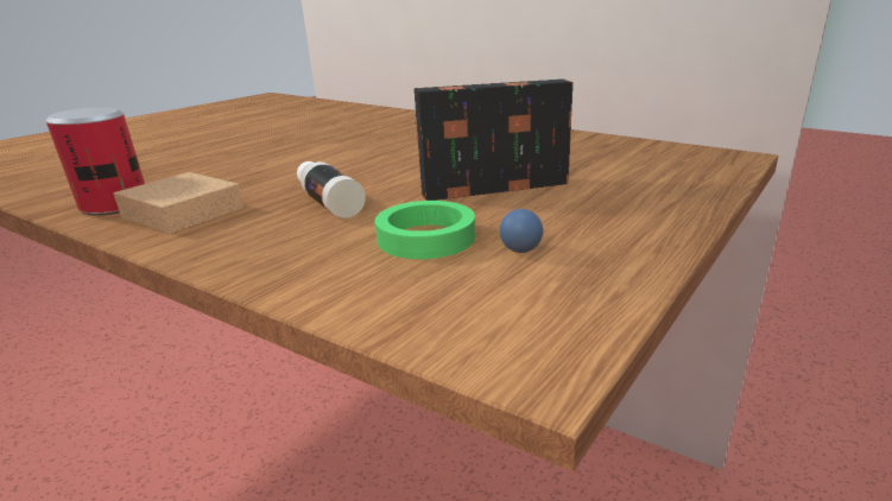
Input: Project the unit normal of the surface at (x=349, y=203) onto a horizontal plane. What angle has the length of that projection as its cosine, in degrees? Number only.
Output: 0
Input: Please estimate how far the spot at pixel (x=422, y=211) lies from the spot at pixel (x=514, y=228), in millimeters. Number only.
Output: 133
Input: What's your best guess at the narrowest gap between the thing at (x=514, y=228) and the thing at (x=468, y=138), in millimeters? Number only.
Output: 156
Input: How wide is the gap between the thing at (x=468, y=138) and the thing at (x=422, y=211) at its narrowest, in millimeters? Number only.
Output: 65
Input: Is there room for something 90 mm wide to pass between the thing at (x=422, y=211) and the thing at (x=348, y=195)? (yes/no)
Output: No
